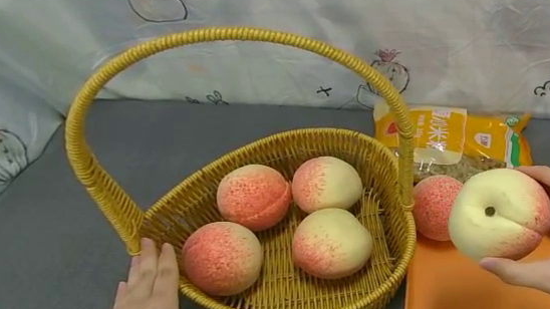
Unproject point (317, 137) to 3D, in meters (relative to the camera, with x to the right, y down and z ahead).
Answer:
(0.048, -0.022, 0.553)

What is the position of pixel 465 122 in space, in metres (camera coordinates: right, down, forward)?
(0.239, -0.048, 0.572)

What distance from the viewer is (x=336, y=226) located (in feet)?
1.462

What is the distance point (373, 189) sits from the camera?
1.789ft

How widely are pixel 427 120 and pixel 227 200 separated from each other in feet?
0.868

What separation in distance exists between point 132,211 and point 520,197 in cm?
33.7

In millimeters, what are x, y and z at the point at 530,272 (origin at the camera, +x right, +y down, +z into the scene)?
(155, 82, 261)

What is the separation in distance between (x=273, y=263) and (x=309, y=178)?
108 millimetres

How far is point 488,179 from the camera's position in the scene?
0.969 ft

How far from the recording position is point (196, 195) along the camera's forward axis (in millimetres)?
535

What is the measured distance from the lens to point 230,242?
0.461m

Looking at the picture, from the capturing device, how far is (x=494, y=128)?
55.7cm

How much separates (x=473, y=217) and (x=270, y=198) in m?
0.250

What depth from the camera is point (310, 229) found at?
0.454 m

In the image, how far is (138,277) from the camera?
43.1cm

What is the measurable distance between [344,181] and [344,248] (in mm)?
93

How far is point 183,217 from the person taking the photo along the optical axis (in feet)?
1.755
